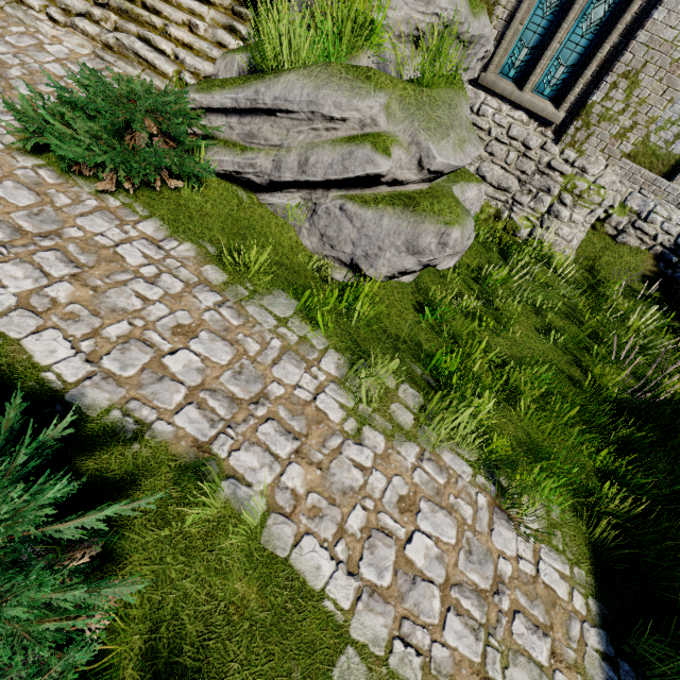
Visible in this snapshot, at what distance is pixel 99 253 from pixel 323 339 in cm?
259

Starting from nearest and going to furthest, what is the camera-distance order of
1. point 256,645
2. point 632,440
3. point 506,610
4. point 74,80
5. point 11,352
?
1. point 256,645
2. point 11,352
3. point 506,610
4. point 74,80
5. point 632,440

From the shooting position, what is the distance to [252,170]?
4.78m

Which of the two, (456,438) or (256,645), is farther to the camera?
(456,438)

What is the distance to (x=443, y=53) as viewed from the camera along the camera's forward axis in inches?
189

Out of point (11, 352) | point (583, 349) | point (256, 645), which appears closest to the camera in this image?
point (256, 645)

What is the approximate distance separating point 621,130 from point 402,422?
9600 millimetres

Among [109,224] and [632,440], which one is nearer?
[109,224]

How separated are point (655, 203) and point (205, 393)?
1245cm

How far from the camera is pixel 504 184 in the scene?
31.2 ft

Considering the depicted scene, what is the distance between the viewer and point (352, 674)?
7.57 feet

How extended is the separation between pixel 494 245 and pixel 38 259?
864cm

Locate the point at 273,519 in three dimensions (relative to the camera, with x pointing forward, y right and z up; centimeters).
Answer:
(271, -53, -142)

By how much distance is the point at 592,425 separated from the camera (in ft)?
16.4

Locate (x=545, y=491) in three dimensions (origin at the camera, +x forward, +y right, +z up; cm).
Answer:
(388, 235, -173)

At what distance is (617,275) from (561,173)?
3.07 metres

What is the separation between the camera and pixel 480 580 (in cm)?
306

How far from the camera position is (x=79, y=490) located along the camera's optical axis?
92.1 inches

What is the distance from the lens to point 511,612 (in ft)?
9.84

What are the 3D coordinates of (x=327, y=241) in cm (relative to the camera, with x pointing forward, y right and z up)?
(538, -19, 155)

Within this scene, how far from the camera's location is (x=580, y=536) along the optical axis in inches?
152

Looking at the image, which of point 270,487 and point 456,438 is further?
point 456,438

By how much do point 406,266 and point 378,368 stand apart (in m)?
1.95
